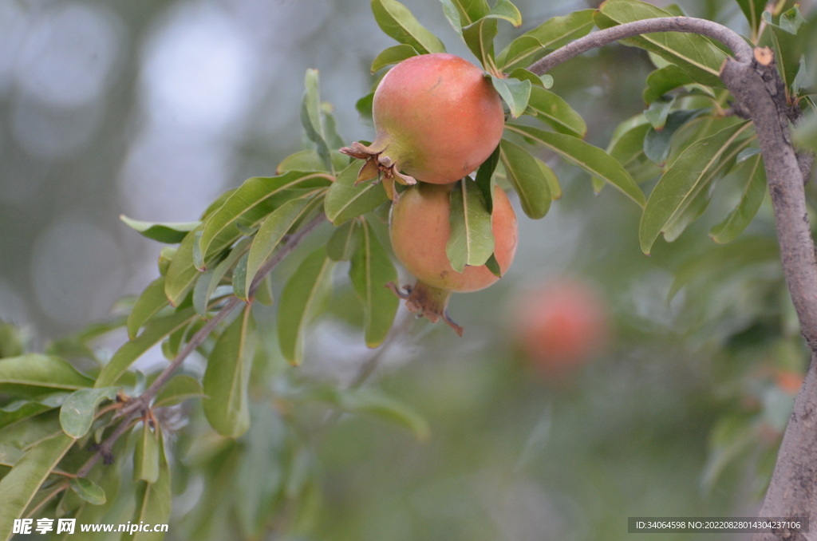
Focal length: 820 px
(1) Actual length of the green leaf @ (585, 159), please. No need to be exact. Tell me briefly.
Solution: Best guess, 0.09 m.
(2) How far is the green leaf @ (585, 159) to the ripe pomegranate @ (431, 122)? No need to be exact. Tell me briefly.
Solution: Around 0.11 m.
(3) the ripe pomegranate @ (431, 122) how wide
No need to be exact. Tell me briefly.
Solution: Maybe 0.07 m.
